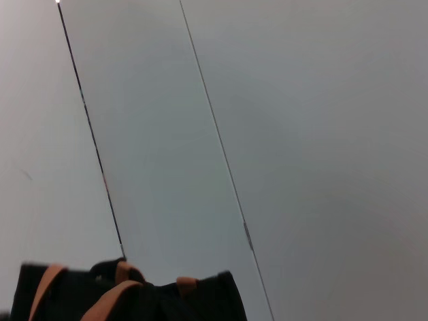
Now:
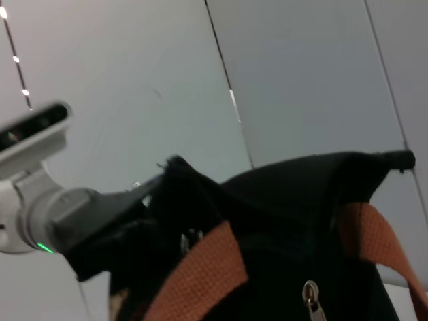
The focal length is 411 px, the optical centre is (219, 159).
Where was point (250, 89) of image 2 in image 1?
[124, 177]
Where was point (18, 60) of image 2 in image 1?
out of view
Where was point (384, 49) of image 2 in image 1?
[229, 152]
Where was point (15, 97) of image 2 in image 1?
out of view
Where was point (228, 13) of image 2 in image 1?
[105, 111]
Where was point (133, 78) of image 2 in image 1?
[6, 164]
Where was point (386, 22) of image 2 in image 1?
[230, 133]
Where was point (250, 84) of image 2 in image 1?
[124, 173]
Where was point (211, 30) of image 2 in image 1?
[89, 123]
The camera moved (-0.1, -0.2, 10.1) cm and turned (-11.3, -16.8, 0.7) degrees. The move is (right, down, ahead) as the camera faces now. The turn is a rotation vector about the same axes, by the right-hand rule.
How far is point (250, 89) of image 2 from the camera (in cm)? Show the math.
In image 1: (124, 177)
Lens distortion: small
Without the rotation = (124, 177) rotated by (11.3, 16.8, -0.7) degrees = (246, 96)
Disparity in y = 96 − 89 = 7 px, too small to triangulate
Depth by eye ≈ 83.1 cm
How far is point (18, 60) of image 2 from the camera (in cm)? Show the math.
In image 1: out of view, so can't triangulate
Depth by eye ≈ 73.9 cm
